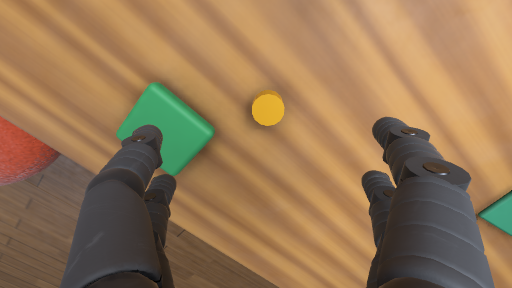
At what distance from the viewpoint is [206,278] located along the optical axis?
5.565 feet

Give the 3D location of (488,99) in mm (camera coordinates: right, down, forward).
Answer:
(260, -50, 236)

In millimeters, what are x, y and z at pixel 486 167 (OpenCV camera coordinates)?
(299, 31, 274)

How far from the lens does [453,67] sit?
0.223 meters

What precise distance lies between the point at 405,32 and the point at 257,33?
148 mm

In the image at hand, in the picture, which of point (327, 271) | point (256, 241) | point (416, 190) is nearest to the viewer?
point (416, 190)

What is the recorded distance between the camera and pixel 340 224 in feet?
1.078

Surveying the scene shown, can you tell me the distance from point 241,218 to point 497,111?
1.145ft

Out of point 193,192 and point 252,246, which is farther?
point 252,246

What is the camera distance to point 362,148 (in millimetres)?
269

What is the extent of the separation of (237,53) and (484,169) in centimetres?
34.7

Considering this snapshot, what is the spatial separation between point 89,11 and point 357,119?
0.312 metres

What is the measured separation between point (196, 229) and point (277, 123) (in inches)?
8.88

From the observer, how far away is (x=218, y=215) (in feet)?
1.088

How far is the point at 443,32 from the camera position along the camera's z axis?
0.210 meters

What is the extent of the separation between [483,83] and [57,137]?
518 millimetres

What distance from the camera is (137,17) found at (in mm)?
215

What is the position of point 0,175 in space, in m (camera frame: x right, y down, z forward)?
(-0.811, 0.100, 0.669)

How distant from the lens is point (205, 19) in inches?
8.41

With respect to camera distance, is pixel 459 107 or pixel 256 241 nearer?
pixel 459 107

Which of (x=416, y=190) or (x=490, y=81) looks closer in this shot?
(x=416, y=190)

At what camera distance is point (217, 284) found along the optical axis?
172.6 centimetres

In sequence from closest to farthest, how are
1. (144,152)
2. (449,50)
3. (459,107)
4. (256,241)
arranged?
1. (144,152)
2. (449,50)
3. (459,107)
4. (256,241)
